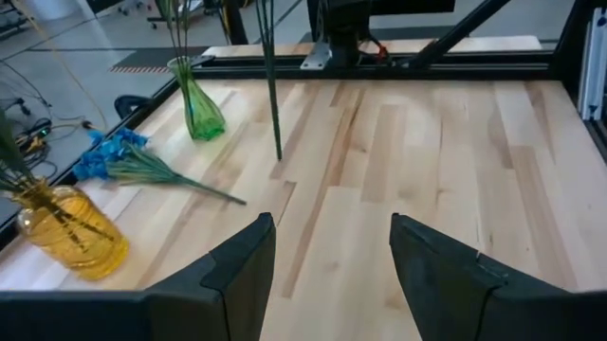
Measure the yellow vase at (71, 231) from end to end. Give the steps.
Actual span ≈ 12.5 cm
Opposite edges: (28, 188), (111, 271)
Apparent span = √((111 - 28)² + (271 - 188)²) = 117 px
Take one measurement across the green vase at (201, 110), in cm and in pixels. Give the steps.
Actual span ≈ 13.4 cm
Opposite edges: (184, 57), (211, 139)
Apparent span = √((211 - 184)² + (139 - 57)²) = 86 px
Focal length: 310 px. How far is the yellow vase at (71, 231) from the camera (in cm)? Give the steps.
Depth = focal length · actual span / apparent span = 310 · 12.5 / 117 = 33.1 cm
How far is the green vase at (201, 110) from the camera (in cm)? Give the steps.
Depth = focal length · actual span / apparent span = 310 · 13.4 / 86 = 48.3 cm
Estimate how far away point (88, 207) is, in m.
0.33
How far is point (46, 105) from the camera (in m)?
2.71
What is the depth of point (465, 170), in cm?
38.7
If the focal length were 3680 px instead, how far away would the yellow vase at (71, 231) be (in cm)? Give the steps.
Depth = focal length · actual span / apparent span = 3680 · 12.5 / 117 = 393.2 cm
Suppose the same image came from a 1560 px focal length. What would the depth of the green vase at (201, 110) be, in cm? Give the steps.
Depth = focal length · actual span / apparent span = 1560 · 13.4 / 86 = 243.1 cm
